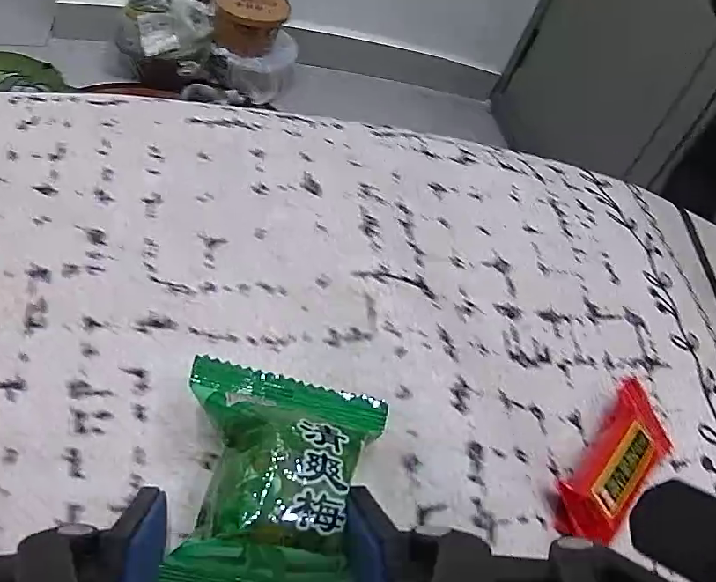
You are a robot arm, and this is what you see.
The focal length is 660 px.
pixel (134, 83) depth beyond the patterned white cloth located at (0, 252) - 33.0 inches
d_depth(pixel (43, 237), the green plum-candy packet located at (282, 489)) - 2.6 inches
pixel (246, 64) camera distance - 41.7 inches
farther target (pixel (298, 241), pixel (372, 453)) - pixel (298, 241)
